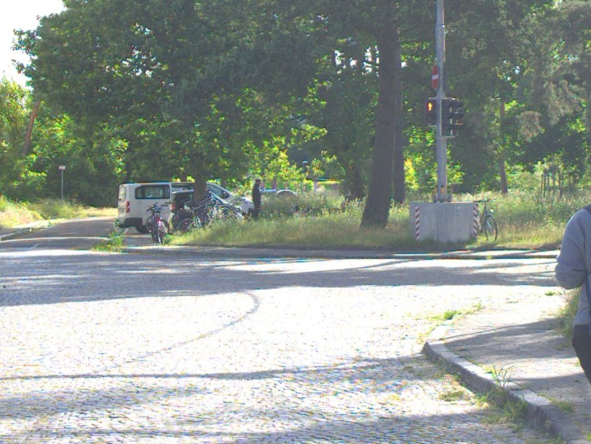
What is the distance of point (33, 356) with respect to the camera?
18517 mm

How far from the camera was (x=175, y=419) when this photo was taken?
44.0 feet

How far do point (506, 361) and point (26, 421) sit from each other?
5.06 metres

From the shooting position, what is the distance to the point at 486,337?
2008 cm

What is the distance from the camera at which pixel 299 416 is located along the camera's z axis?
13.7 meters

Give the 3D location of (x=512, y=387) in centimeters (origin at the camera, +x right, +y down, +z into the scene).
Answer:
(154, 116, 1459)

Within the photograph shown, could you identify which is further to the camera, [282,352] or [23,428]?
[282,352]

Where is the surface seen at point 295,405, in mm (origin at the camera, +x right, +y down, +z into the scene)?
(4, 1276, 14347)

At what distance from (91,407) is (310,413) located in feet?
5.07

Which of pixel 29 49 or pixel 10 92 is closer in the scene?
pixel 29 49

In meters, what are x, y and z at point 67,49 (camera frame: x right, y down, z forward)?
(-7.47, -5.60, 66.93)

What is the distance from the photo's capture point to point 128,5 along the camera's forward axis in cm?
6496

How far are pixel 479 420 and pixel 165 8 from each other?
5188 centimetres

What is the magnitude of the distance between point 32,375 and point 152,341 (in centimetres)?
337

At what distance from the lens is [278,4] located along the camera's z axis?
5312 cm

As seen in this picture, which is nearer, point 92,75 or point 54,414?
point 54,414

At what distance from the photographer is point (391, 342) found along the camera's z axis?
20.8m

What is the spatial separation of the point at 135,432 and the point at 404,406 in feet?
7.91

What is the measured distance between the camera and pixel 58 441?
488 inches

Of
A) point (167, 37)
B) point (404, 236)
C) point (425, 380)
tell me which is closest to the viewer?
point (425, 380)

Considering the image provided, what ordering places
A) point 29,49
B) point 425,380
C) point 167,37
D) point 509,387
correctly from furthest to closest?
1. point 29,49
2. point 167,37
3. point 425,380
4. point 509,387

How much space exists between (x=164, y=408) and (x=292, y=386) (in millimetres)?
1895

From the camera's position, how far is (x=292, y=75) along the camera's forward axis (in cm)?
5083
